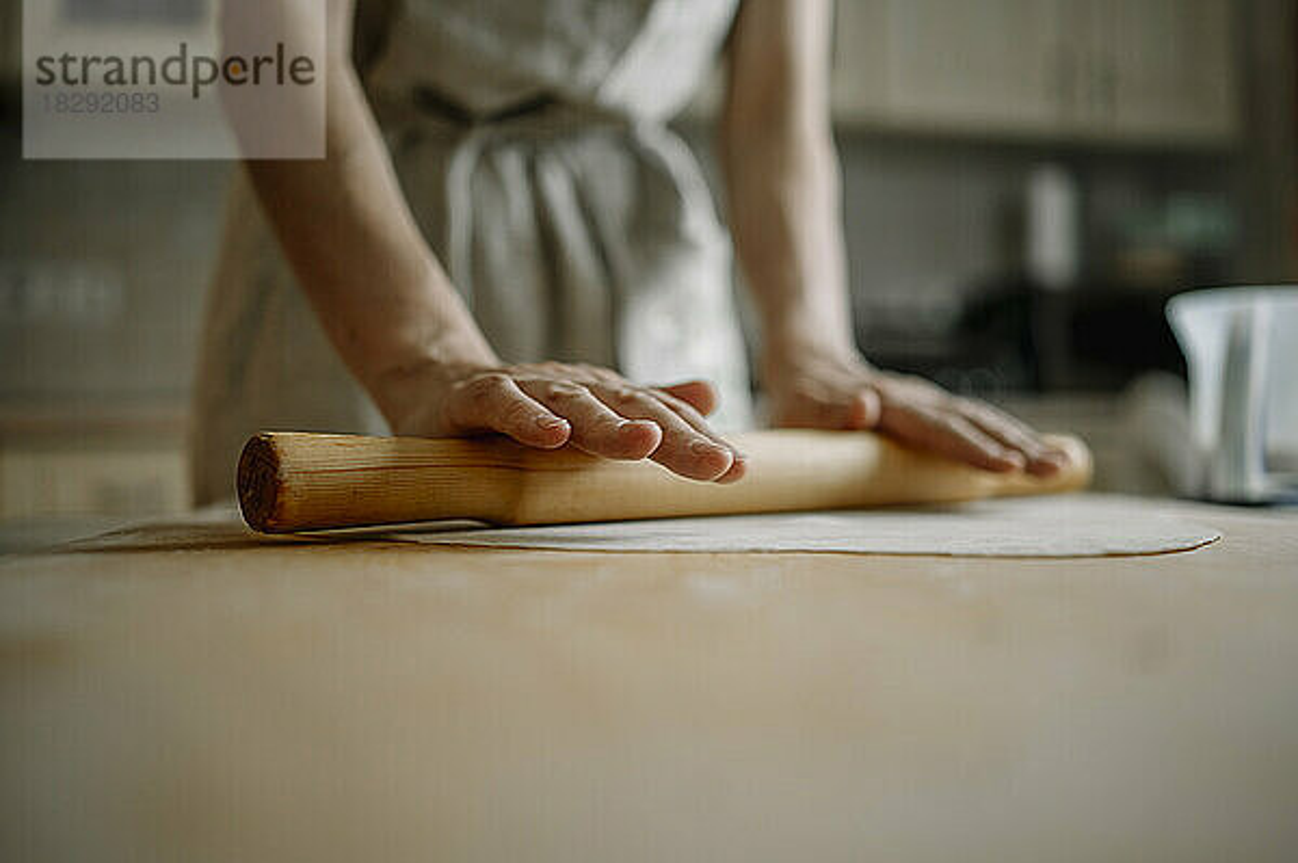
| the spot at pixel column 578, row 208 behind the wooden rolling pin located at column 595, row 483 (depth) | 43.1 centimeters |
| lens-to-rolled dough sheet distance | 87.0 centimeters |
| est. distance the rolled dough sheet located at column 883, row 528 to the wooden rolling pin located at column 595, row 483 | 13.7 centimeters |
